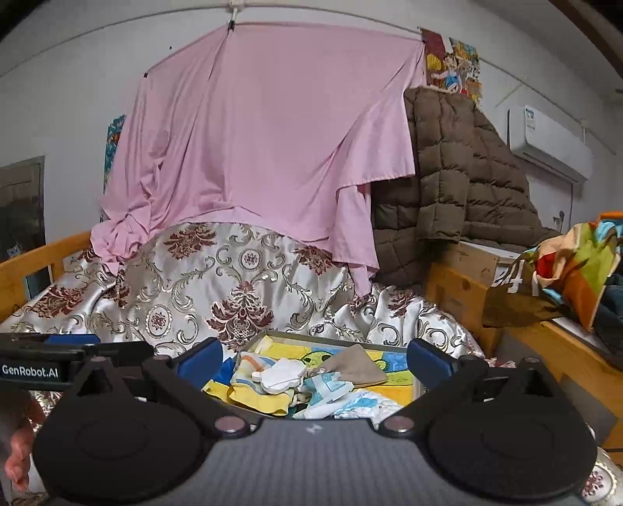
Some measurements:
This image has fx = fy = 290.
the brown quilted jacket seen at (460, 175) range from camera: 0.640 m
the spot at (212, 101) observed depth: 0.958 m
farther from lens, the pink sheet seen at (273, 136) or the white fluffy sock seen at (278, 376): The pink sheet
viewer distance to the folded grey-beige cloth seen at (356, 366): 0.509 m
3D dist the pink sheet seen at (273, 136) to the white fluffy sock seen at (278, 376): 0.909 m
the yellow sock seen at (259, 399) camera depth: 0.409 m
